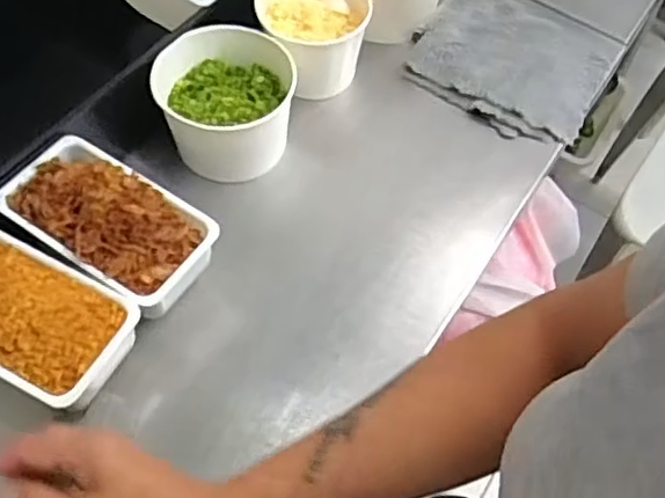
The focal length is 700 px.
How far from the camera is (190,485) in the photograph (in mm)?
378

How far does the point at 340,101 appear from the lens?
0.641 meters

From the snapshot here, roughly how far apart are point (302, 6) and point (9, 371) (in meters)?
0.375

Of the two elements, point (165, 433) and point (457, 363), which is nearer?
point (457, 363)

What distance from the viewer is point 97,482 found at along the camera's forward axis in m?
0.374

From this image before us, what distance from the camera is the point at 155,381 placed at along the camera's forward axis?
1.634 ft

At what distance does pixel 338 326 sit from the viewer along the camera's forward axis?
0.529 meters

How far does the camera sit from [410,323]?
1.727ft

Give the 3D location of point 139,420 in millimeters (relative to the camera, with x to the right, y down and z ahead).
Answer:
(-126, 112, 480)

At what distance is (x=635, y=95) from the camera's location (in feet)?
4.865

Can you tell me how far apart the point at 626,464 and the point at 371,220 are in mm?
366

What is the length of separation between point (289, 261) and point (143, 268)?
0.126 m

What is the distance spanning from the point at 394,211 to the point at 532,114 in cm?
16.3

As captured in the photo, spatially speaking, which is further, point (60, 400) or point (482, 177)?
point (482, 177)

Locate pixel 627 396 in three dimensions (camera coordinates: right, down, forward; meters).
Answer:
(0.105, 0.052, 0.246)

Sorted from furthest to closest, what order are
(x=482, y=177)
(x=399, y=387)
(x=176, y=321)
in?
(x=482, y=177), (x=176, y=321), (x=399, y=387)

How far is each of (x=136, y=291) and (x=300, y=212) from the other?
6.75 inches

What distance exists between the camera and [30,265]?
18.18 inches

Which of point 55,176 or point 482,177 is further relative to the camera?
point 482,177

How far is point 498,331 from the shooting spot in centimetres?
40.0

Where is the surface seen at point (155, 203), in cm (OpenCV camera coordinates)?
(-12.0, -3.2, 48.9)

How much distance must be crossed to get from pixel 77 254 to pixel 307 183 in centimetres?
21.1

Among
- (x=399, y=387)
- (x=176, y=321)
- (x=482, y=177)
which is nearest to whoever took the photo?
(x=399, y=387)
